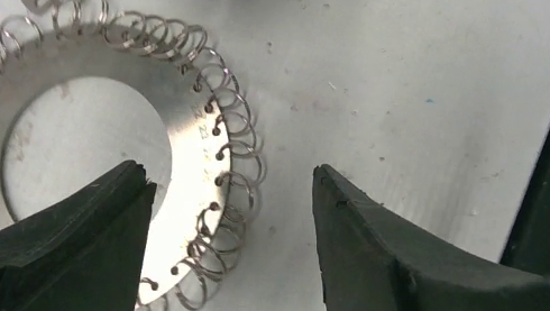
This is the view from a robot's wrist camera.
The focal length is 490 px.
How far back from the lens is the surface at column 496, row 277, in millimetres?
70 millimetres
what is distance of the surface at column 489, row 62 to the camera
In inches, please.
8.8 inches
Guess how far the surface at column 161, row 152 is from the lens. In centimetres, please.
23.0 centimetres
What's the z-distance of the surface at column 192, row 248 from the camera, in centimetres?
22.5 centimetres
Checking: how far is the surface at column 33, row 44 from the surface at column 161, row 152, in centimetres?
8.6 centimetres
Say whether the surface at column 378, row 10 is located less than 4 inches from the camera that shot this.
No
